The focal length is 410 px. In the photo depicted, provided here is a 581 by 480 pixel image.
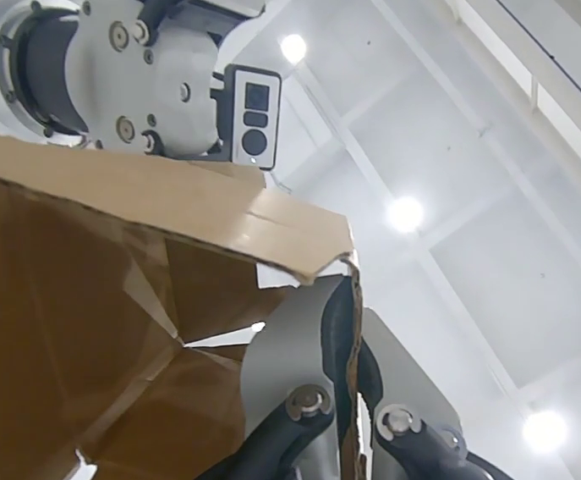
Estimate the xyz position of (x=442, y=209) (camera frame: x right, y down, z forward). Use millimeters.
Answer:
(2894, -610, 7617)

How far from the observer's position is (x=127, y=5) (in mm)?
202

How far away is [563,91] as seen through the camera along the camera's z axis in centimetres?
482.4

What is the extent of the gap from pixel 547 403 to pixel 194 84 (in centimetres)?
794.1

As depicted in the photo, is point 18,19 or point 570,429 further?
point 570,429

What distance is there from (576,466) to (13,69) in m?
8.292

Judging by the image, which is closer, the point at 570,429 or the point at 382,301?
the point at 570,429

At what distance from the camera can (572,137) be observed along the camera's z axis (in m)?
5.119

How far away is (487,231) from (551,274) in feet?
4.483

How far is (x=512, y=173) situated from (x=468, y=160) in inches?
34.87

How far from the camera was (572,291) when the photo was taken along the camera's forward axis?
621.7 cm

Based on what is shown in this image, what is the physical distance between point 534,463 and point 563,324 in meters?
2.582

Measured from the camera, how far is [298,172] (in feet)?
29.729

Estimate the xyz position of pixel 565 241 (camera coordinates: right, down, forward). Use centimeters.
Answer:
(462.7, -4.8, 630.8)

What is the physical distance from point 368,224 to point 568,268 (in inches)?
150.64

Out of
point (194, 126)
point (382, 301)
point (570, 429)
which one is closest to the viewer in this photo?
point (194, 126)

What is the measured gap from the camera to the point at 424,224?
7779 mm

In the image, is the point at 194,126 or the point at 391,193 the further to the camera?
the point at 391,193

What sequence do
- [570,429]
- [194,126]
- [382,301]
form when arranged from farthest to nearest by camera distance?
[382,301] > [570,429] > [194,126]

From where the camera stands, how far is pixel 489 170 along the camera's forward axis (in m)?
7.188

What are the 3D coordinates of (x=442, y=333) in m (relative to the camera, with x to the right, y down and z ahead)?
(2.903, 1.758, 7.311)

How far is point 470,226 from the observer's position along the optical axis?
7.319 metres

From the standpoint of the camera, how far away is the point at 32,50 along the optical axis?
0.230 meters
